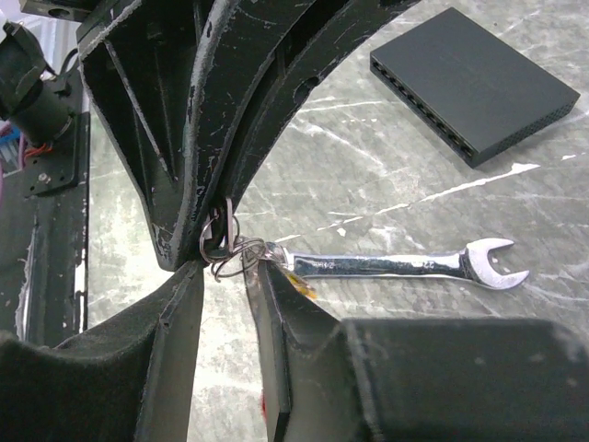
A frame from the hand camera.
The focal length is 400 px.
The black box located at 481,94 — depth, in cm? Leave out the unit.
35.7

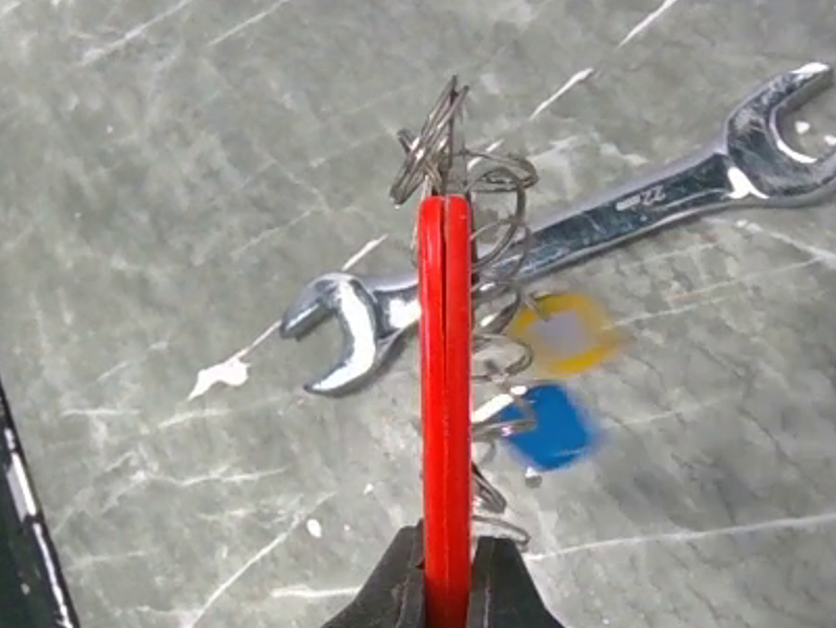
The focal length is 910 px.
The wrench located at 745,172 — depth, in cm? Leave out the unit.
29.1

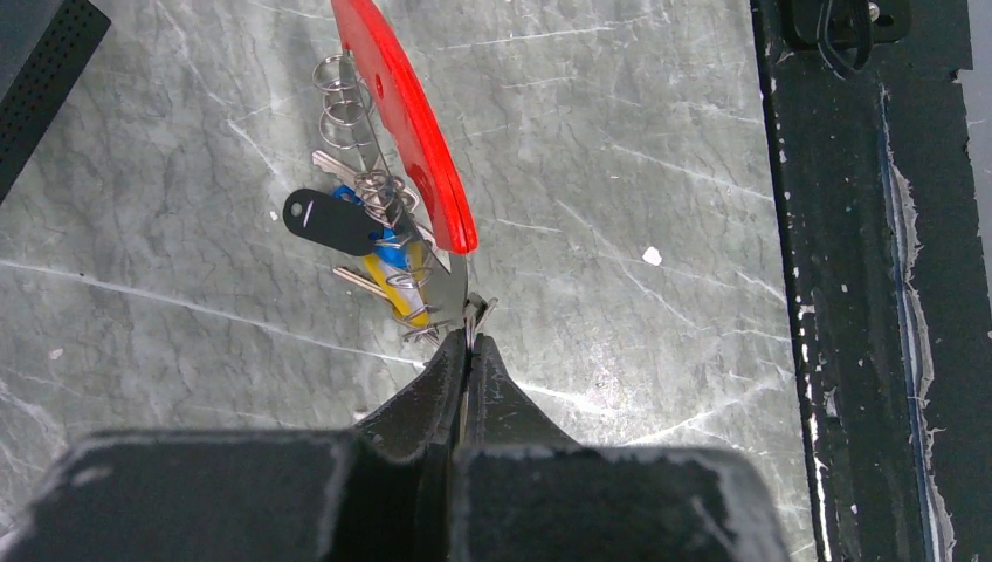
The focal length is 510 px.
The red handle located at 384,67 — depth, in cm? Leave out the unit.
13.2

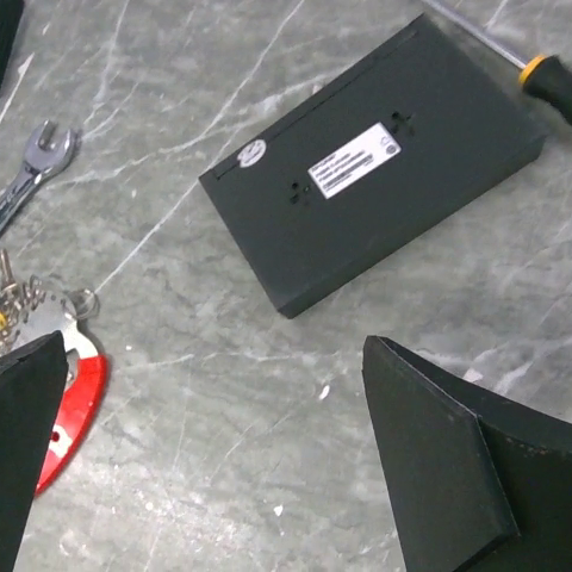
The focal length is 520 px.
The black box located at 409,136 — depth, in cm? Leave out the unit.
27.2

